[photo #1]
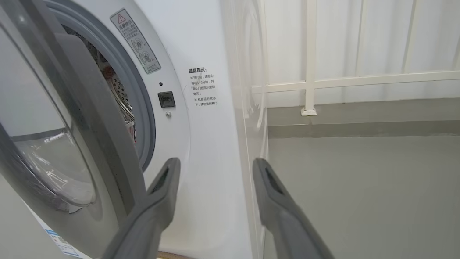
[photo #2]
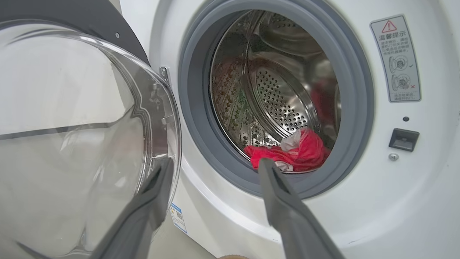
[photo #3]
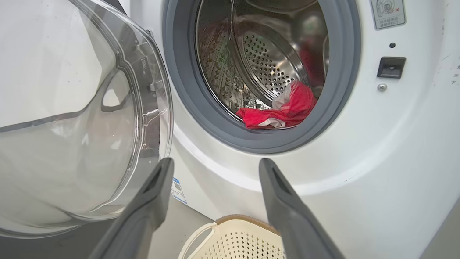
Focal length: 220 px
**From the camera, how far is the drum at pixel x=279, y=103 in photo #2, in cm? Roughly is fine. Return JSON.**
{"value_cm": 75}

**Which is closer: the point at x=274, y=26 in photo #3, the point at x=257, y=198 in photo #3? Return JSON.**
{"value": "point at x=257, y=198 in photo #3"}

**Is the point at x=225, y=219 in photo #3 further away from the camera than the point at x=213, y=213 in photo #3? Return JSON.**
{"value": false}

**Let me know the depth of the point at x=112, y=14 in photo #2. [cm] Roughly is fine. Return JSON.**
{"value_cm": 33}

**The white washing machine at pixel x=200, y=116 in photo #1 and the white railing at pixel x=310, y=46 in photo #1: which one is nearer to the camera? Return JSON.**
{"value": "white washing machine"}

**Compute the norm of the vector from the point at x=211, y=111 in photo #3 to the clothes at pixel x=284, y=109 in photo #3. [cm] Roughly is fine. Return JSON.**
{"value_cm": 17}

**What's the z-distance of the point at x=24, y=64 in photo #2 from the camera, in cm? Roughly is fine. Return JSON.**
{"value_cm": 20}

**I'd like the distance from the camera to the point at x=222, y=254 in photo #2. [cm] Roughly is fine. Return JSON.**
{"value_cm": 57}

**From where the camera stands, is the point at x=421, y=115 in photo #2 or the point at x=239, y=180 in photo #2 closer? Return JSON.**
{"value": "point at x=421, y=115 in photo #2"}

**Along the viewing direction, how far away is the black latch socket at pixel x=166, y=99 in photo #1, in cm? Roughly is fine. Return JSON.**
{"value_cm": 31}

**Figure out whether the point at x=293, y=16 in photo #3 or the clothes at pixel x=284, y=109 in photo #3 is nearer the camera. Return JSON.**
{"value": "clothes at pixel x=284, y=109 in photo #3"}

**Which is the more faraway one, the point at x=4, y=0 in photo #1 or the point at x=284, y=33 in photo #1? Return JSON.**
{"value": "point at x=284, y=33 in photo #1"}

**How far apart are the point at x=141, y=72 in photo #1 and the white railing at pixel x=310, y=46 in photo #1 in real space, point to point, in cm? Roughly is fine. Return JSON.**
{"value_cm": 105}

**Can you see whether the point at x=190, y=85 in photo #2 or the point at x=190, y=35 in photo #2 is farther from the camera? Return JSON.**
{"value": "point at x=190, y=85 in photo #2"}

